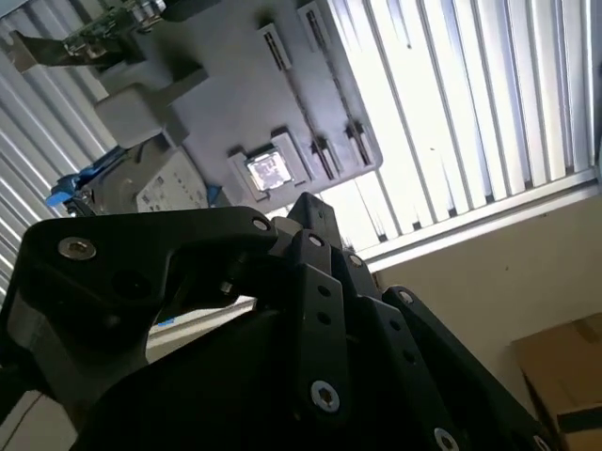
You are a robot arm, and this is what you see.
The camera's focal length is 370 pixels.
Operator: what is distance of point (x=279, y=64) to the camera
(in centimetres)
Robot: 30.3 cm
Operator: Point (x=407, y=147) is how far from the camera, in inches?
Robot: 14.4 in
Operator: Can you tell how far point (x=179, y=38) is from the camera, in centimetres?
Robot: 30.8 cm
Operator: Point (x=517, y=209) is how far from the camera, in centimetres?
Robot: 39.8 cm
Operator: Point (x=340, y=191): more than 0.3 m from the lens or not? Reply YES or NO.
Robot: YES
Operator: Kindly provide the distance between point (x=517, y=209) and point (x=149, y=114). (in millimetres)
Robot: 375 mm
